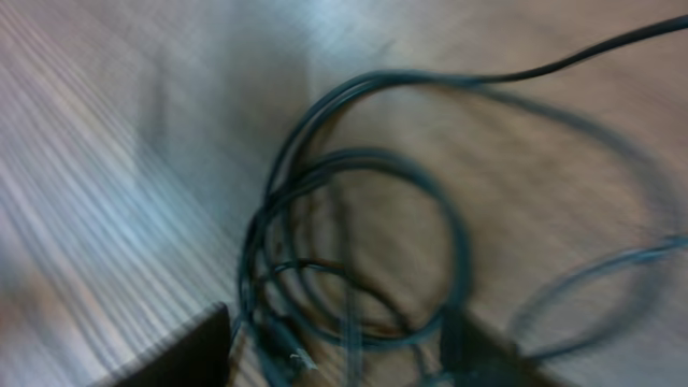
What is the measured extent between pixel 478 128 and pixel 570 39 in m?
0.06

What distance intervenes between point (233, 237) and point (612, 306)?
183 millimetres

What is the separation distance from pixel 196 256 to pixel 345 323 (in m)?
0.09

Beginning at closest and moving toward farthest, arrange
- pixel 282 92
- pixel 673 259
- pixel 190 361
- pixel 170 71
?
pixel 190 361
pixel 673 259
pixel 282 92
pixel 170 71

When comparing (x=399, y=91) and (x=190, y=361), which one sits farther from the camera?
(x=399, y=91)

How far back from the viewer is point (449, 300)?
0.16 meters

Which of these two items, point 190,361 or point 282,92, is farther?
point 282,92

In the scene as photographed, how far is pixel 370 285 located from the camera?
6.82 inches

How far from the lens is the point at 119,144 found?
222 mm

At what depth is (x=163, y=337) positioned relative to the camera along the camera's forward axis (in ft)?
0.66

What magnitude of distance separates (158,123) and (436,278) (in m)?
0.19

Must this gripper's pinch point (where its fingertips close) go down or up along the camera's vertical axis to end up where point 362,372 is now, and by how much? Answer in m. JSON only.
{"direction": "down", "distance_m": 0.054}

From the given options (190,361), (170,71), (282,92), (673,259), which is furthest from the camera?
(170,71)

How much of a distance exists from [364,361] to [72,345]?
18.8 cm

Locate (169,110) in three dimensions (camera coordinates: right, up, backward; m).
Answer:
(-0.105, 0.051, -0.214)

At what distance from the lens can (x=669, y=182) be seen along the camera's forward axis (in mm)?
145

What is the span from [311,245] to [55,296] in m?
0.18

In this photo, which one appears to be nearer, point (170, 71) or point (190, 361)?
point (190, 361)

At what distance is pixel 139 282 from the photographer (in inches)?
8.23

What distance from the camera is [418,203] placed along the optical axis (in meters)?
0.17

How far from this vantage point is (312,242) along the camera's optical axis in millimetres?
183

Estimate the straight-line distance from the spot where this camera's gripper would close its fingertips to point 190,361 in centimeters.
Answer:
4.2

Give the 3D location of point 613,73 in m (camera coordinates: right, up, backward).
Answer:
(0.121, 0.053, -0.153)

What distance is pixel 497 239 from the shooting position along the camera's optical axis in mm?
160

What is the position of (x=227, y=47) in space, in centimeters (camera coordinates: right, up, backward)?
(-6.7, 8.6, -20.7)

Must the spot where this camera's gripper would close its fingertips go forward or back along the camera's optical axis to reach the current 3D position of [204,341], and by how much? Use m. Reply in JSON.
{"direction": "back", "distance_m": 0.025}

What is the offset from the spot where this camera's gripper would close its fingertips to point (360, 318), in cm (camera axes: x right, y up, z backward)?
(1.0, -2.8, -7.8)
